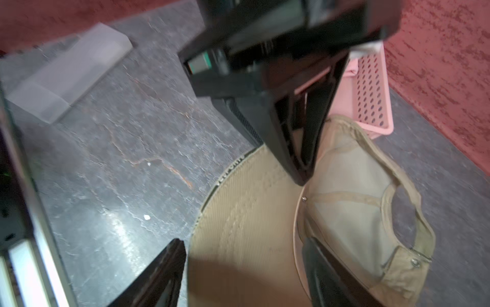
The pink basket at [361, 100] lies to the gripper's right.
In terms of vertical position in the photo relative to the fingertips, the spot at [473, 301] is further down.
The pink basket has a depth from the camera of 36.4 centimeters.
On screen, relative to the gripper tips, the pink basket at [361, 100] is higher.
